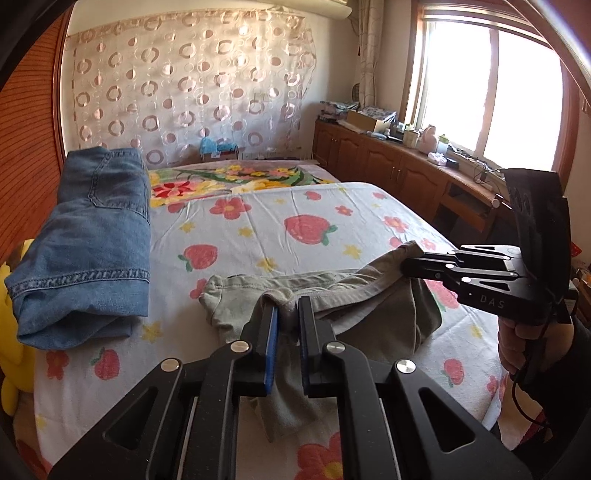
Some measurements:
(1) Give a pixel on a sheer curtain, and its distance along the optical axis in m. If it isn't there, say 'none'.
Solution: (x=184, y=92), 1.35 m
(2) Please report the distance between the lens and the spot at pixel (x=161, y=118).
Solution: About 1.39 m
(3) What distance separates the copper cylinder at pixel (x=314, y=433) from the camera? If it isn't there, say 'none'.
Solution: none
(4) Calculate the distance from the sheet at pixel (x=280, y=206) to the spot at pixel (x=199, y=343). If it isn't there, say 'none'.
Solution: About 0.26 m
